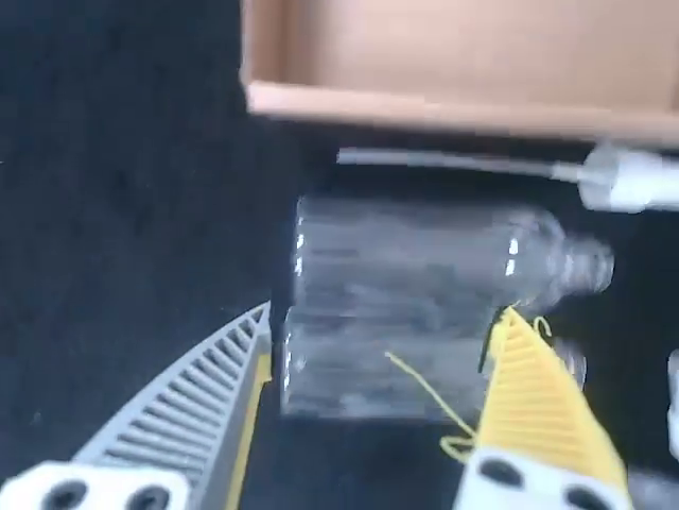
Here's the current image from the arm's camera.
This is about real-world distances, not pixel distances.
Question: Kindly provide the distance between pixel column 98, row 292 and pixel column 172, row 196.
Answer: ~2.1 in

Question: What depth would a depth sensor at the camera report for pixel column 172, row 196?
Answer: ~7.6 in

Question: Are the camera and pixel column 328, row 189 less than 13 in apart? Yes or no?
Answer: yes

